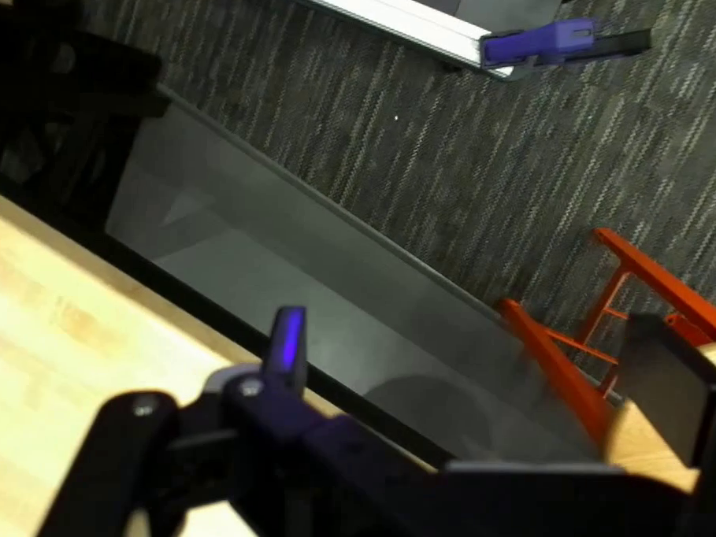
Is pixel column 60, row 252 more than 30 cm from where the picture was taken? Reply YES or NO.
YES
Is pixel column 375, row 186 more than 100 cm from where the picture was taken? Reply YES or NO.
YES
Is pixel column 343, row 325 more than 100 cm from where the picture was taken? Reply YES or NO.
YES
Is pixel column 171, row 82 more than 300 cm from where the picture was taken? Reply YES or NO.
NO
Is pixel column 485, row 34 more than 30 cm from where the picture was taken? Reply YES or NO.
YES
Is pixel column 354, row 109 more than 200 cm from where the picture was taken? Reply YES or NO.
NO
